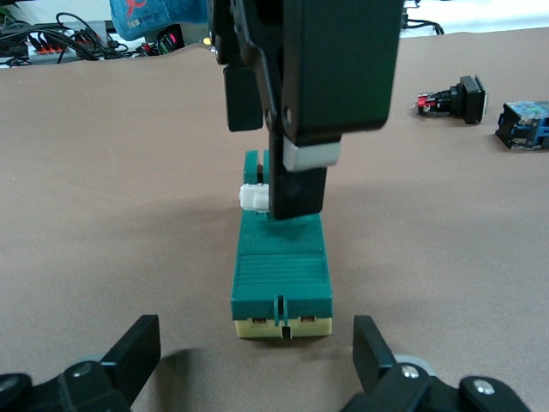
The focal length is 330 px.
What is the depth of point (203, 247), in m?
0.208
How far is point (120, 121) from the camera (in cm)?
38.8
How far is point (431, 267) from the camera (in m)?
0.184
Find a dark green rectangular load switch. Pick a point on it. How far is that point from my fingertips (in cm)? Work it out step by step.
Where the fingertips would meet: pixel (256, 335), depth: about 16.4 cm
Dark green rectangular load switch: pixel (282, 275), depth: about 14.7 cm
Forward = object depth - fingertip depth = 14.7 - 16.4 = -1.7 cm
Right of the fingertips: about 1.3 cm
Down from the fingertips: about -3.3 cm
Total distance = sqrt(forward^2 + right^2 + down^2) = sqrt((-1.7)^2 + 1.3^2 + (-3.3)^2) = 3.9 cm
